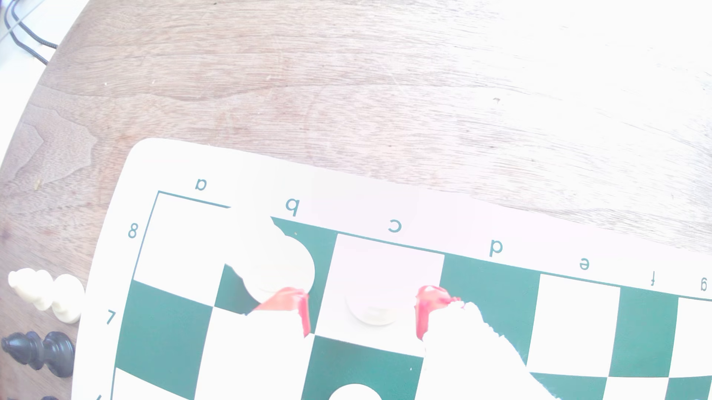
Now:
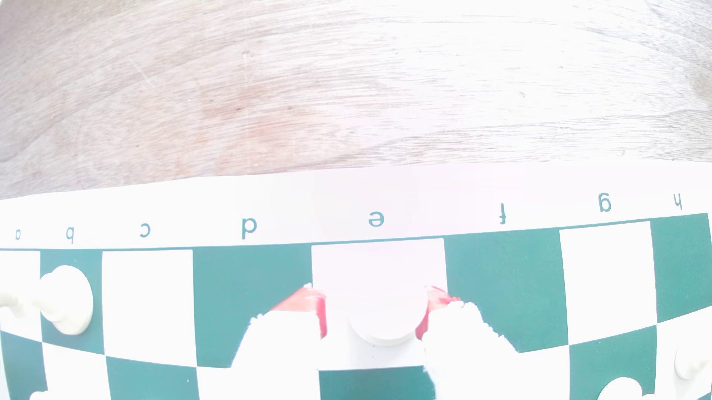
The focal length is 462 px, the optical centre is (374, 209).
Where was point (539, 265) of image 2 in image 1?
[665, 317]
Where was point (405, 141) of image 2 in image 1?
[606, 211]
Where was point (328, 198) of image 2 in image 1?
[555, 240]
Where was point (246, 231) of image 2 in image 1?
[493, 251]
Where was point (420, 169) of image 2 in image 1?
[613, 234]
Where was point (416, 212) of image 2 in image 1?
[607, 265]
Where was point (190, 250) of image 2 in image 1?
[443, 255]
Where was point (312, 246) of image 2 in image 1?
[540, 273]
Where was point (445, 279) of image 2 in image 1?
[616, 315]
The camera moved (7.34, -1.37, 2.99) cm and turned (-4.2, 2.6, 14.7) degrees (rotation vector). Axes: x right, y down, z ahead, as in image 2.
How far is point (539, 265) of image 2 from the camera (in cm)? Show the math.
Same point in image 1: (665, 317)
Lens distortion: too large to triangulate
Depth by eye ≈ 12.8 cm
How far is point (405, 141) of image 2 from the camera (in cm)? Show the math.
Same point in image 1: (606, 211)
Lens distortion: too large to triangulate
Depth by eye ≈ 13.9 cm
